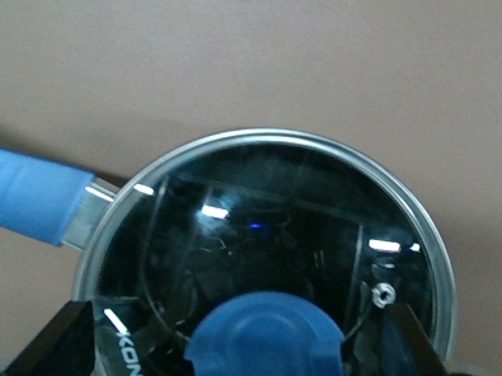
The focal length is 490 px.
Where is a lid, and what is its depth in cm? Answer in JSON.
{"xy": [254, 210], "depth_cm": 21.7}
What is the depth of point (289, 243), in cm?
21.5
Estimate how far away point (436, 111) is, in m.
0.306
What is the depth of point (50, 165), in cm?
23.0
